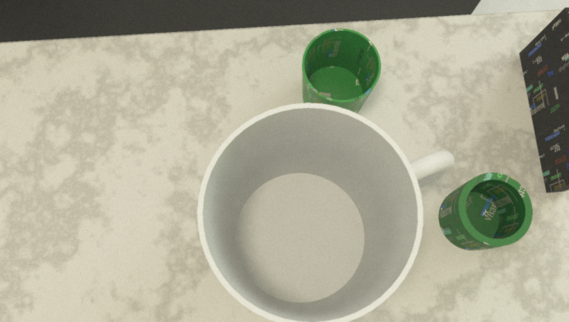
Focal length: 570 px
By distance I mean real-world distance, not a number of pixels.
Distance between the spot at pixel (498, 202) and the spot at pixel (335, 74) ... 13.5 cm
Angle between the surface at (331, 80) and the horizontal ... 0°
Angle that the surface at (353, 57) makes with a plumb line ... 3°
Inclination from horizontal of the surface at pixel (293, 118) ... 90°
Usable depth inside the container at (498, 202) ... 3.8 cm
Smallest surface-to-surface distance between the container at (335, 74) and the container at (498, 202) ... 7.7 cm
